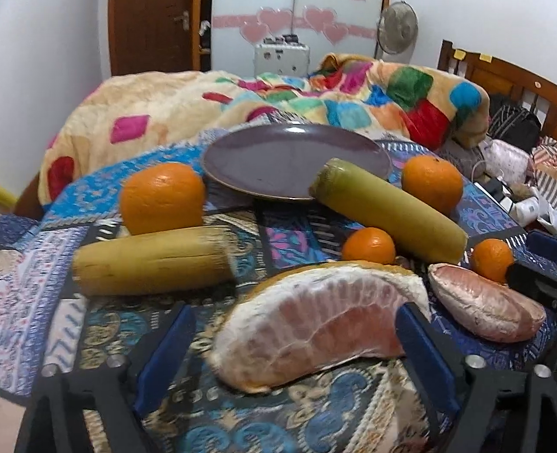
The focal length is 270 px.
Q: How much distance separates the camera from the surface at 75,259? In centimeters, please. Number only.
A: 13
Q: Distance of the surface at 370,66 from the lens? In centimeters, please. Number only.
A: 77
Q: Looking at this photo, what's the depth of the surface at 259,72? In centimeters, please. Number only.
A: 156
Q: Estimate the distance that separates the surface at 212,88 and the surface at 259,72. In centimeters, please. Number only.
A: 108
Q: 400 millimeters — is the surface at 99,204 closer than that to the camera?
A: yep
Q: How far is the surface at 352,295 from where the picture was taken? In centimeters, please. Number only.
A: 12
